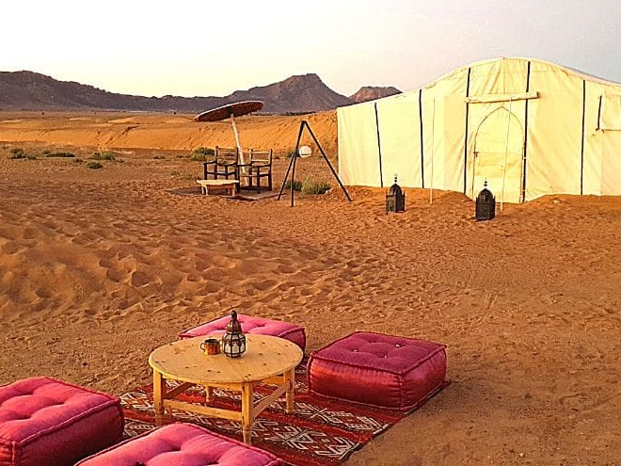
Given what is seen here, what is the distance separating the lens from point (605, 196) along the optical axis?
1433cm

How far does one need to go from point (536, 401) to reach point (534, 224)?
26.2 feet

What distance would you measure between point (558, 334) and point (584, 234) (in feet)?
17.9

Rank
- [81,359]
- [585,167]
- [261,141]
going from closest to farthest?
[81,359]
[585,167]
[261,141]

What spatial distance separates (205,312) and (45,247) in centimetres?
259

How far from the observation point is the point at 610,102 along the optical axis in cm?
1394

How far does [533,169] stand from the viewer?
15096 millimetres

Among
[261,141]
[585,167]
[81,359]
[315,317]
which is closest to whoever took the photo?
[81,359]

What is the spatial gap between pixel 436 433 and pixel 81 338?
3.65 meters

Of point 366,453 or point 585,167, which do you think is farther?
point 585,167

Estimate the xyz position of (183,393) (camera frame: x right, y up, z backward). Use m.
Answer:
(-0.94, -1.18, -5.47)

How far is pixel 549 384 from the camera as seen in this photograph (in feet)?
18.4

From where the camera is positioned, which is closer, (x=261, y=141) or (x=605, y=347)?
(x=605, y=347)

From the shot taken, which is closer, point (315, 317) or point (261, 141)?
point (315, 317)

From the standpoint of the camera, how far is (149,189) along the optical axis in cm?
1807

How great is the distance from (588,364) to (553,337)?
0.76m

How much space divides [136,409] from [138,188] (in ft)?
44.3

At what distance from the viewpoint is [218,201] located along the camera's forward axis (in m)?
16.1

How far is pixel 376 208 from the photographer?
14992 mm

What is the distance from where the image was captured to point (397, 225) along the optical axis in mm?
12996

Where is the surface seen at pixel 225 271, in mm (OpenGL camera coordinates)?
(-1041, -473, -9135)

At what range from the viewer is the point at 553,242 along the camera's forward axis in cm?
1132

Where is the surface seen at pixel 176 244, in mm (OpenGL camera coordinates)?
(-1814, -155, -10124)
